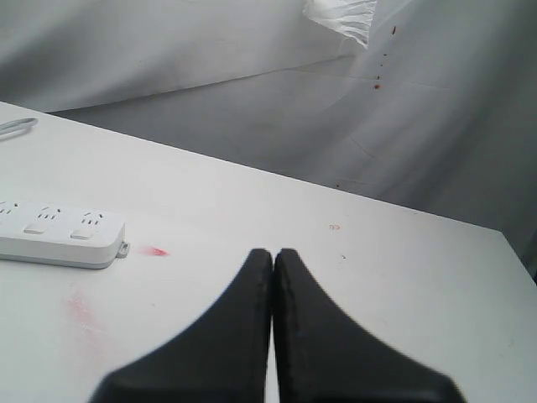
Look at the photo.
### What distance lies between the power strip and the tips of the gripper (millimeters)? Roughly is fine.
~344 millimetres

